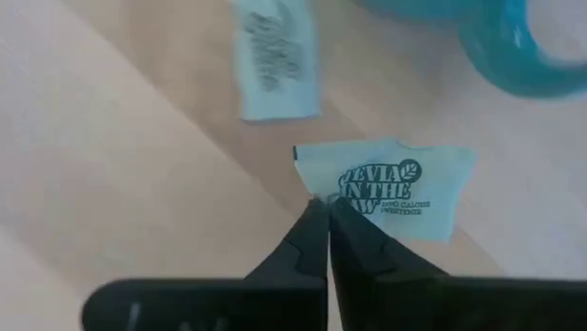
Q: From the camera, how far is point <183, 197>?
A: 13.3 cm
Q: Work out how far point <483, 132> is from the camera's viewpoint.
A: 13.6 cm
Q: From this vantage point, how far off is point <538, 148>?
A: 13.7 cm
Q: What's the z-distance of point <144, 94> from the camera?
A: 13.1 cm
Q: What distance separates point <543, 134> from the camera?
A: 13.7 cm
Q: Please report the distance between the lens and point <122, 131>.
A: 13.1 cm
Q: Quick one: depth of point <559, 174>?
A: 13.7 cm
